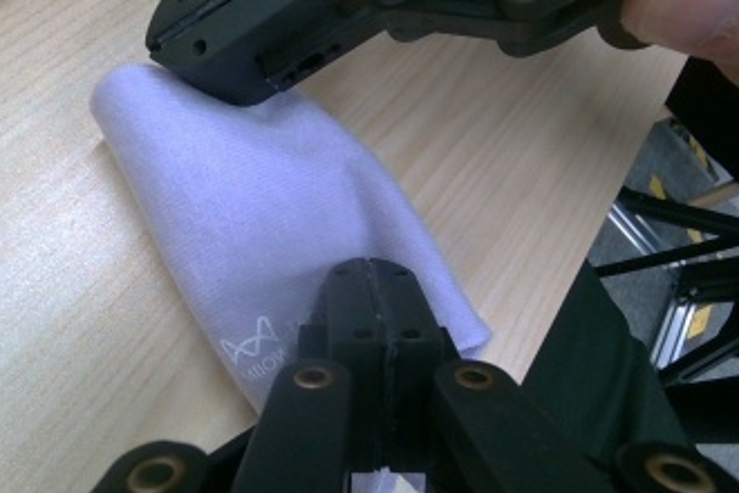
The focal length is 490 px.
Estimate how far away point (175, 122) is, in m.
0.09
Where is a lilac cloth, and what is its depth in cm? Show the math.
Location: (272, 200)
Opposite edges: (178, 286), (378, 162)
Apparent size = √((378 − 178)² + (286 − 162)²) = 235 px
Actual size ≈ 4.6 cm
Distance from the camera = focal length × actual size ÷ apparent size = 490 × 4.6 ÷ 235 = 9.6 cm
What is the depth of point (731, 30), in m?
0.07
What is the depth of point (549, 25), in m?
0.08
